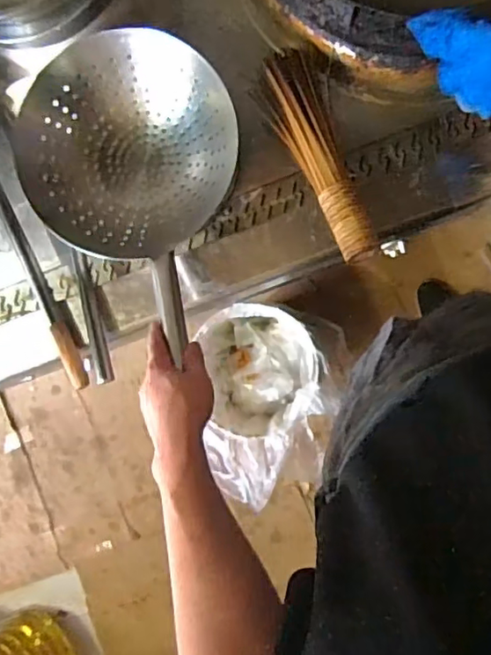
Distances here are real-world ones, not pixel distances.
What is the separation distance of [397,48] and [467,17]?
0.157 m

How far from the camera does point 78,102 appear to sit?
2.687 ft

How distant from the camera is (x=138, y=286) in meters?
0.850

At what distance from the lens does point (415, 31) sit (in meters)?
0.569

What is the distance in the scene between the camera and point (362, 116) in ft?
3.454

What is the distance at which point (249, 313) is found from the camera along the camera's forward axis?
1355 millimetres

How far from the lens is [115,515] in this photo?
181.5 centimetres

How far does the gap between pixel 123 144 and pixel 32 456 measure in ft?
4.222

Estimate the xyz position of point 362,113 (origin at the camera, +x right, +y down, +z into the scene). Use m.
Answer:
(0.224, -0.406, 1.052)

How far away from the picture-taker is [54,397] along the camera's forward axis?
1788 mm

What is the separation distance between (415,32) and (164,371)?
453 millimetres

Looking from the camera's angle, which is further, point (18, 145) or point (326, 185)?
point (18, 145)

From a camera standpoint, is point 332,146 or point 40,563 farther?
point 40,563

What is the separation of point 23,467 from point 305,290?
41.18 inches

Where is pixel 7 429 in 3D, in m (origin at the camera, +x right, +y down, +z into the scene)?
(-0.738, 0.317, 1.878)

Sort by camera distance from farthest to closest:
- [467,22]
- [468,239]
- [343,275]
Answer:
[343,275] > [468,239] > [467,22]

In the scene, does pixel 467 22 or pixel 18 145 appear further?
pixel 18 145

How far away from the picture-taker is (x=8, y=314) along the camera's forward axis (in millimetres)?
958

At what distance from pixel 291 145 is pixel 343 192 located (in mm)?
97

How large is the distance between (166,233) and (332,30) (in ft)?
1.122

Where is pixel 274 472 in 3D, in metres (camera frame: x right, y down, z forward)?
(0.070, 0.320, 1.264)

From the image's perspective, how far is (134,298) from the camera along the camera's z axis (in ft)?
2.818

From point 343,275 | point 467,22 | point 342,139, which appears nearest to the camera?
point 467,22
